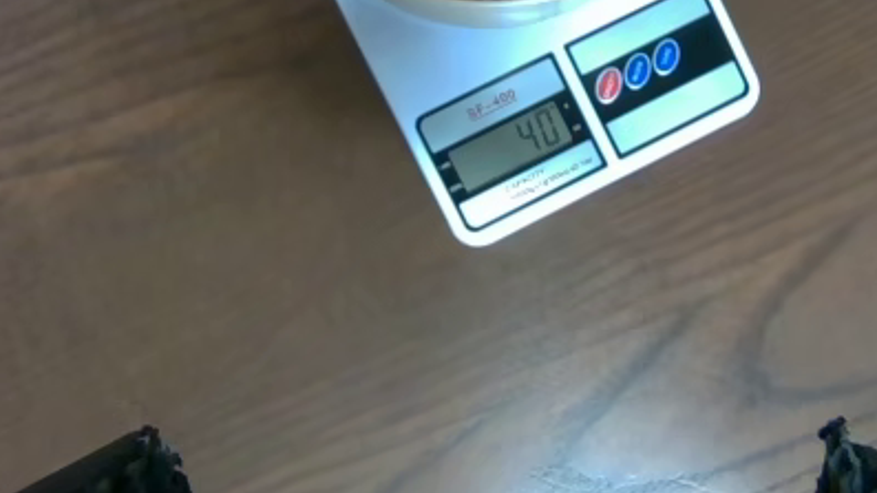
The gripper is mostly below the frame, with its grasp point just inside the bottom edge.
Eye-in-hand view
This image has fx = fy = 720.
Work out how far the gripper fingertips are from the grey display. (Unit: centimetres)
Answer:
23 centimetres
